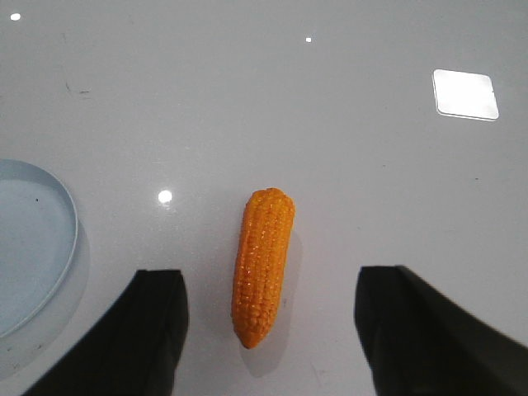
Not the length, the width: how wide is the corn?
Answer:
1.6 inches
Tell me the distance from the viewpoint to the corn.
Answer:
14.0 inches
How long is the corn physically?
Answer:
5.4 inches
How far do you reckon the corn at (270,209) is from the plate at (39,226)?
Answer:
8.6 inches
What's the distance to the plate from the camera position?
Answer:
15.1 inches
